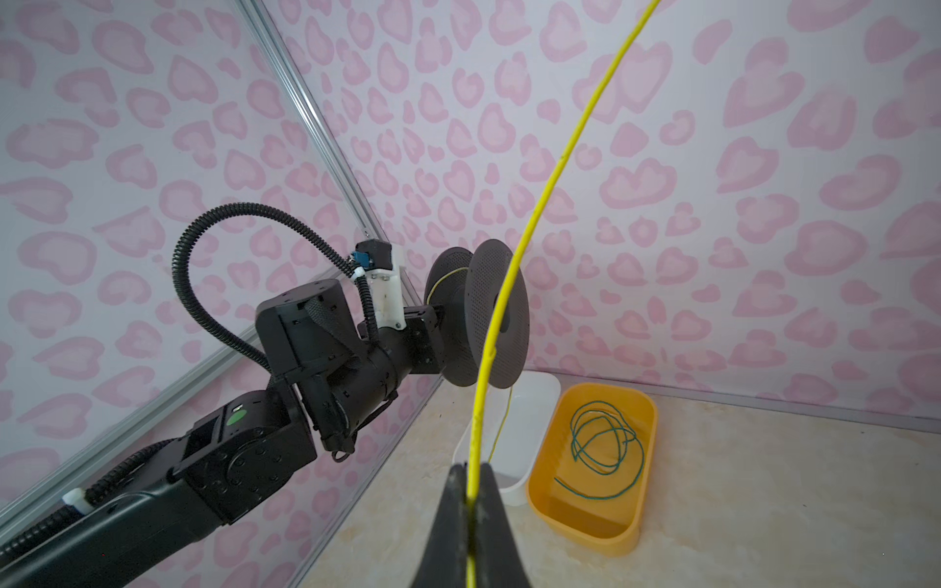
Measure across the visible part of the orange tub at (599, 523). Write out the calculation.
Physical size ≈ 25.0 cm
Edges: (577, 542), (605, 385)
Size in the image = sqrt((605 - 577)^2 + (542 - 385)^2) = 159 px
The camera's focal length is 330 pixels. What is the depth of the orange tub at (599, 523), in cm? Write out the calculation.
Distance from the camera = focal length * physical size / size in the image = 330 * 25.0 / 159 = 51.9 cm
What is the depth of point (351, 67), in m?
0.63
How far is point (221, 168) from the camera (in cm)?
62.0
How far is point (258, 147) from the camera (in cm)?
66.6
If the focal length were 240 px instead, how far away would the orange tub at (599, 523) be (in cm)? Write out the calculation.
Distance from the camera = focal length * physical size / size in the image = 240 * 25.0 / 159 = 37.7 cm
